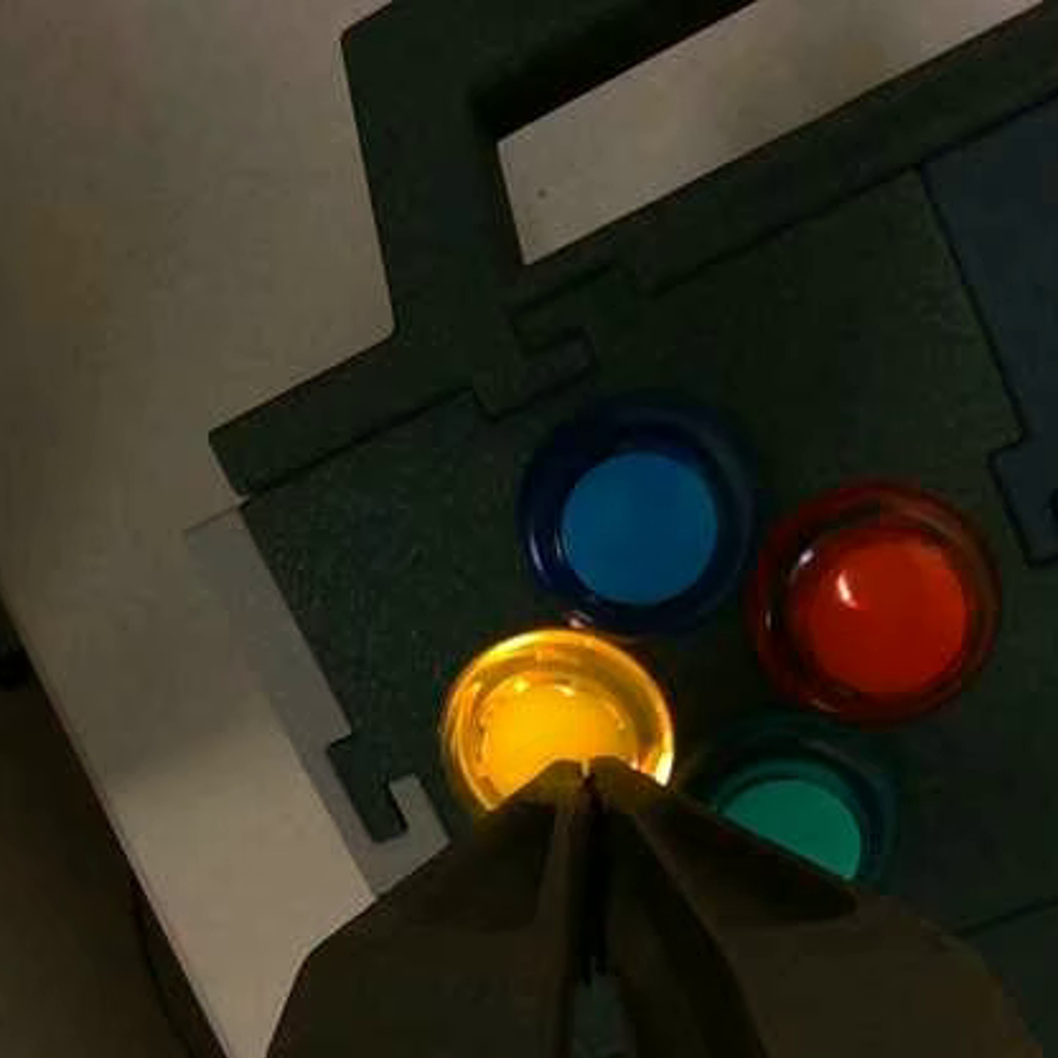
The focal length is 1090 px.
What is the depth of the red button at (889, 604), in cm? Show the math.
True size ≈ 3.1 cm
Edge pixels: (751, 604), (995, 604)
Size in the image = 995 − 751 = 244 px
Distance from the camera = focal length × true size / size in the image = 1090 × 3.1 / 244 = 13.8 cm
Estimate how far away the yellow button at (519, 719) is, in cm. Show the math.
True size ≈ 3.2 cm
Edge pixels: (440, 734), (663, 694)
Size in the image = √((663 − 440)² + (734 − 694)²) = 227 px
Distance from the camera = focal length × true size / size in the image = 1090 × 3.2 / 227 = 15.4 cm
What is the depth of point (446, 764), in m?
0.155
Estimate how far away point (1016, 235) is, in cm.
13.3
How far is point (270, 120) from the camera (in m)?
0.226
